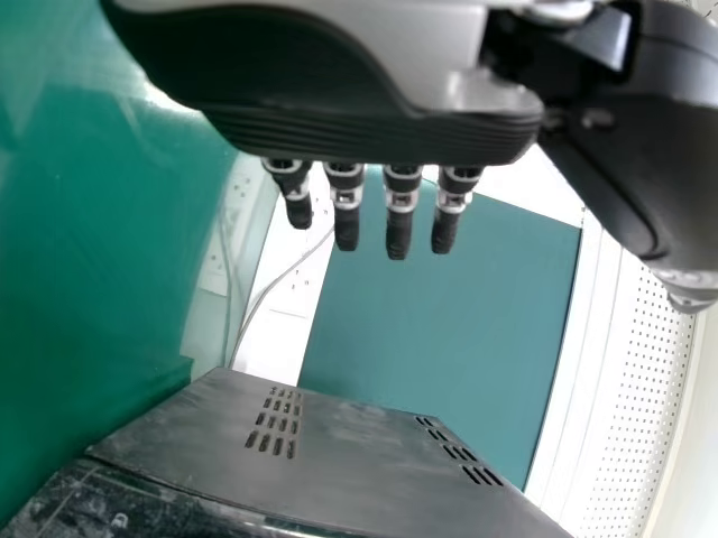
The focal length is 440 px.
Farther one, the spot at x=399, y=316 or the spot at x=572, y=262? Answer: The spot at x=572, y=262.
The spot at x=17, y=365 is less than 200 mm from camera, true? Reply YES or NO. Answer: YES.
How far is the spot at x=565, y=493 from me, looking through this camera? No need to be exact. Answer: 493 mm.
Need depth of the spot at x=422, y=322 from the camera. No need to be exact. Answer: 526 mm.
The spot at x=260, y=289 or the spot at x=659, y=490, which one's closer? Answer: The spot at x=260, y=289.
